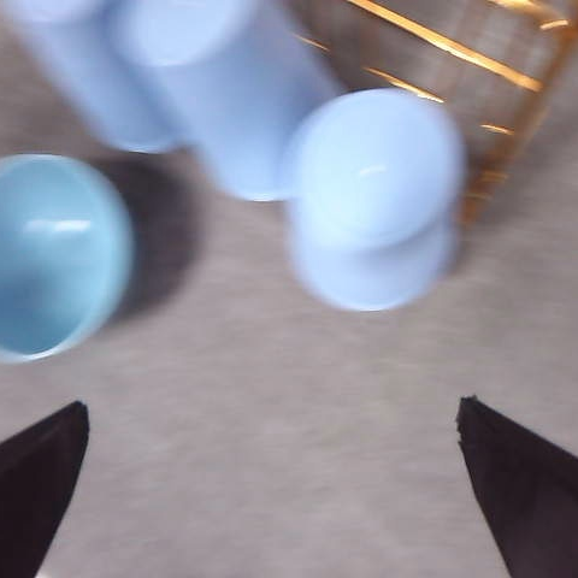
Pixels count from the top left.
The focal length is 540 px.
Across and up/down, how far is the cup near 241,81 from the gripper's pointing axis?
Go 1.4 cm left and 7.0 cm up.
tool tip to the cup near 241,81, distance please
15.0 cm from the fingertips.
